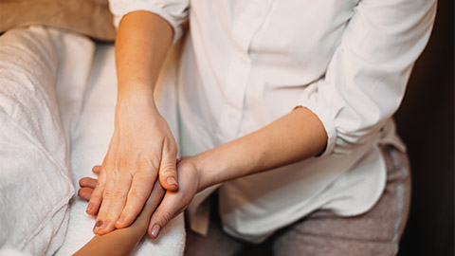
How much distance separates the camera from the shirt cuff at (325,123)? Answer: approximately 1.22 m
